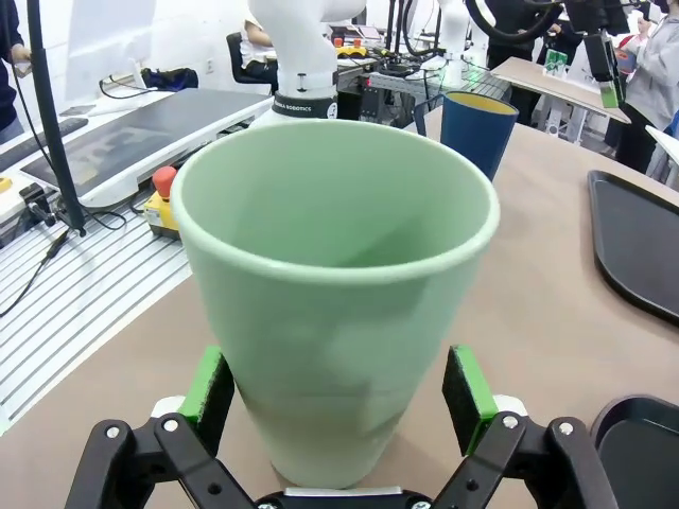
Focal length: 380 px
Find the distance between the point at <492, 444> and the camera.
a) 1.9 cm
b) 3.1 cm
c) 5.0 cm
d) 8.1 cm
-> d)
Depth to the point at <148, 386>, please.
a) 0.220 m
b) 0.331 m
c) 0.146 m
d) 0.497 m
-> a)
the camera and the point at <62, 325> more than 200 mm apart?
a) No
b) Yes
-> b)
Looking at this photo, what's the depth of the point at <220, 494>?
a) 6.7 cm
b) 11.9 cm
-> a)
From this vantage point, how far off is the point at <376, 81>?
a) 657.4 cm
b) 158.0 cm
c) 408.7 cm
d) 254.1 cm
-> b)
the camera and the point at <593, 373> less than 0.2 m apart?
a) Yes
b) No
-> b)
